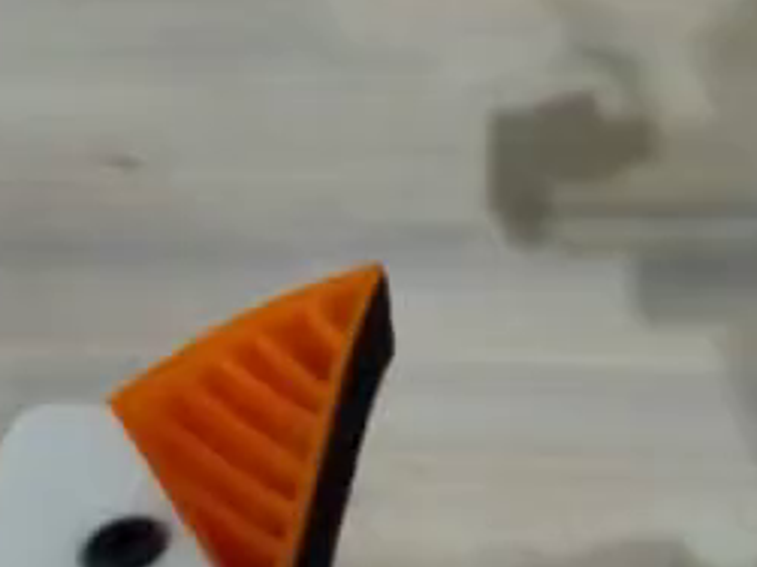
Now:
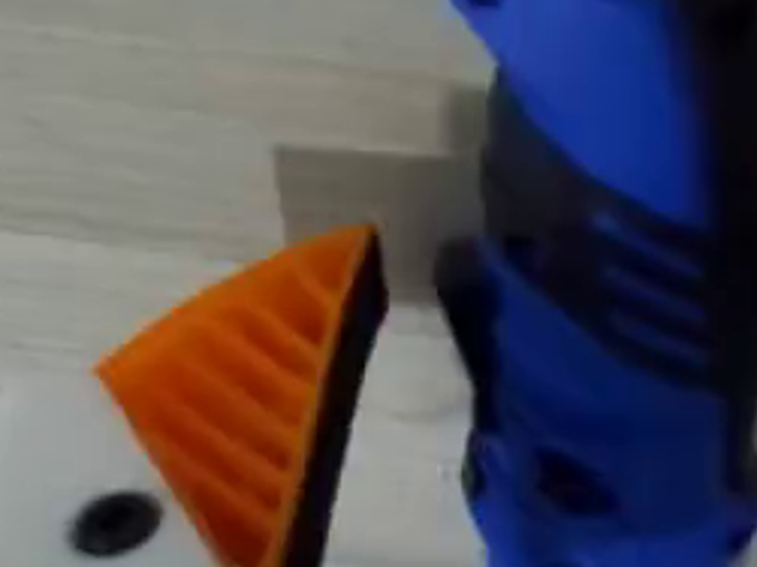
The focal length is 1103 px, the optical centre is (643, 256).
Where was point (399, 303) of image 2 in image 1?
out of view
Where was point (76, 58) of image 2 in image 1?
out of view
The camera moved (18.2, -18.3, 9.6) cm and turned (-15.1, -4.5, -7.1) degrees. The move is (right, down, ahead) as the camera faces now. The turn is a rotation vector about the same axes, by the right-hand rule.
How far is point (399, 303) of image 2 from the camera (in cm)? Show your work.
In image 1: out of view, so can't triangulate
Estimated depth ≈ 22.3 cm
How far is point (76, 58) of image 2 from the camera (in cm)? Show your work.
In image 1: out of view, so can't triangulate
Estimated depth ≈ 20.2 cm
